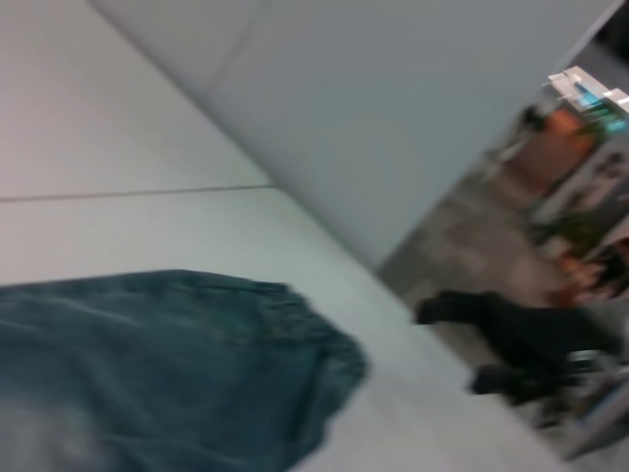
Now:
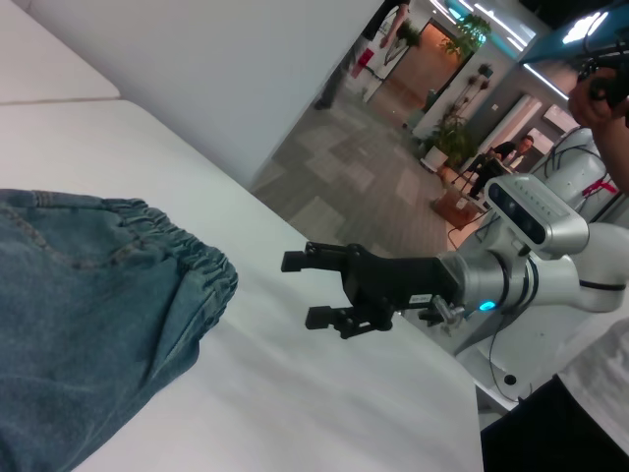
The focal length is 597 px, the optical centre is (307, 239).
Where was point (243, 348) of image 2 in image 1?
[370, 437]
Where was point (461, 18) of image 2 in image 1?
[589, 105]
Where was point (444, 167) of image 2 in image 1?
[563, 257]
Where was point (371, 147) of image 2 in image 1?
[487, 230]
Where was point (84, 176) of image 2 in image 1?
[237, 258]
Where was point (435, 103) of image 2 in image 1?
[559, 190]
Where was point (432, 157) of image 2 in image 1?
[551, 246]
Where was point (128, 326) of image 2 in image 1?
[273, 405]
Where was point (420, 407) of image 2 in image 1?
out of view
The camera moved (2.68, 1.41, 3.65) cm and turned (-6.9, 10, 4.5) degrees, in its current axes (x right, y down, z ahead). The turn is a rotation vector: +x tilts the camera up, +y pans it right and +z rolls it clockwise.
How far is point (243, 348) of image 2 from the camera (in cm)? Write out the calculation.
In image 1: (370, 437)
Lens distortion: small
Without the rotation = (370, 437) rotated by (6.9, -10, -4.5) degrees = (277, 358)
Shift in x = 277 - 243 = 34 px
Pixels from centre = 277 - 307 = -30 px
Depth = (focal length × move right - pixels from centre × move ahead) / shift = (597 × 2.68 - (-30) × 3.65) / 34 = (1599.96 - (-109.5)) / 34 = 1709.46 / 34 = 50.3 cm
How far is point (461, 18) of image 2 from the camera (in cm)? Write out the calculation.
In image 1: (589, 105)
Lens distortion: small
Without the rotation = (589, 105) rotated by (6.9, -10, -4.5) degrees = (464, 21)
Shift in x = 464 - 461 = 3 px, too small to triangulate
Depth ≈ 542.5 cm
